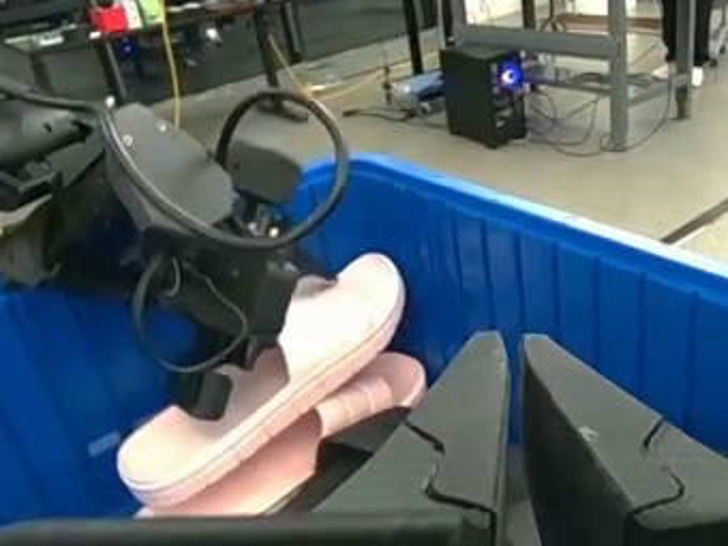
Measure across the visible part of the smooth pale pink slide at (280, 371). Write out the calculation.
True size ≈ 24.0 cm
Edge pixels: (140, 498), (395, 269)
Size in pixels = √((395 − 140)² + (498 − 269)²) = 343 px
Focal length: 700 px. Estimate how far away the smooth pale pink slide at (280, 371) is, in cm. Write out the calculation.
Depth = focal length × true size ÷ size in pixels = 700 × 24.0 ÷ 343 = 49.0 cm
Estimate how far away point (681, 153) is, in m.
3.461
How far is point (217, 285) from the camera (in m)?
0.415
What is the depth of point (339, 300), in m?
0.538
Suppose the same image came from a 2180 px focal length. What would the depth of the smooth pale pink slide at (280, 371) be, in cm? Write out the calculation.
Depth = focal length × true size ÷ size in pixels = 2180 × 24.0 ÷ 343 = 152.5 cm
